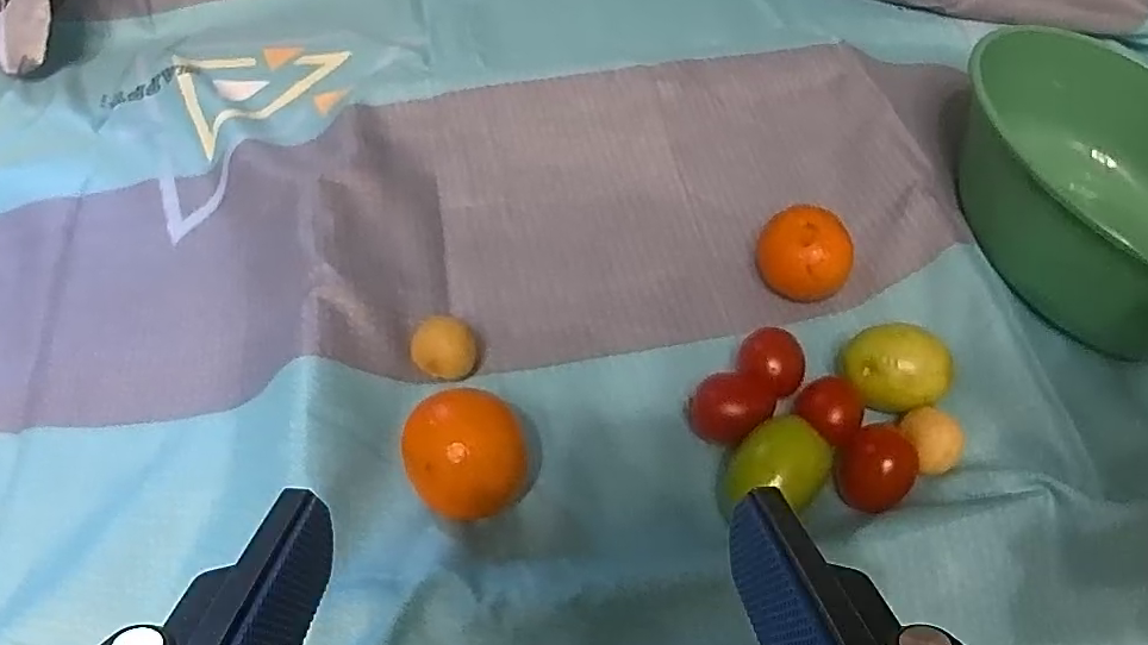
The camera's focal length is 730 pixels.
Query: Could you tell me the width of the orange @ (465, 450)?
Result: Around 4 centimeters across.
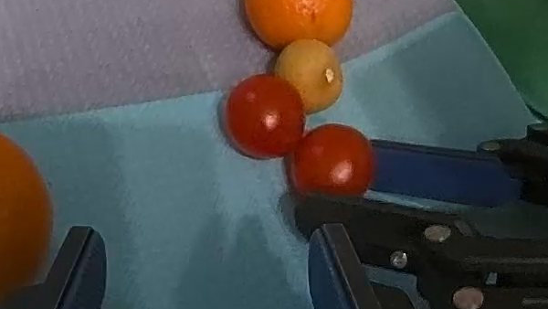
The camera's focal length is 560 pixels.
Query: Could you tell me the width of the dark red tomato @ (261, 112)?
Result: Around 3 centimeters across.
